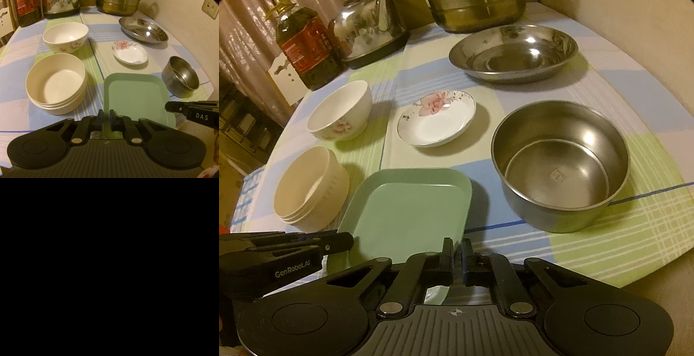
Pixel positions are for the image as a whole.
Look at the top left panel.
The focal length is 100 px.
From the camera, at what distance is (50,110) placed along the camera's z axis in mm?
147

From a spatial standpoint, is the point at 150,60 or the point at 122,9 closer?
the point at 150,60

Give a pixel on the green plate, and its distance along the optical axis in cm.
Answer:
(135, 95), 19.9 cm

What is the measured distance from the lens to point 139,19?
1.304 feet

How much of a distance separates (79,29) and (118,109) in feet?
0.81

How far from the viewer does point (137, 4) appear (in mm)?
424

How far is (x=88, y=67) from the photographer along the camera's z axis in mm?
243

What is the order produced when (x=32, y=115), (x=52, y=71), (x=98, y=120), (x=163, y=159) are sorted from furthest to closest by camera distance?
(x=52, y=71), (x=32, y=115), (x=98, y=120), (x=163, y=159)

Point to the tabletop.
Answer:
(16, 57)

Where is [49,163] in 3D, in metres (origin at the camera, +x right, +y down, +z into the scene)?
(-0.030, 0.039, 0.035)

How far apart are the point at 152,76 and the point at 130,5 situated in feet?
1.49

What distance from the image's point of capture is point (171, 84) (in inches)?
8.40

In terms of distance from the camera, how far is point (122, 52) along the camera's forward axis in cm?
28.2

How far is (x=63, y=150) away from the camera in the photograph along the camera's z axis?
48 mm

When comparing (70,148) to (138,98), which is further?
(138,98)

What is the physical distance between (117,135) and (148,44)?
0.32 metres

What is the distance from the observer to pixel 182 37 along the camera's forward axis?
1.277 feet

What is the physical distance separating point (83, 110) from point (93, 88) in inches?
2.08

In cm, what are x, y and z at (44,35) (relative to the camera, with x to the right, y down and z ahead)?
(-16.7, -13.6, 21.1)
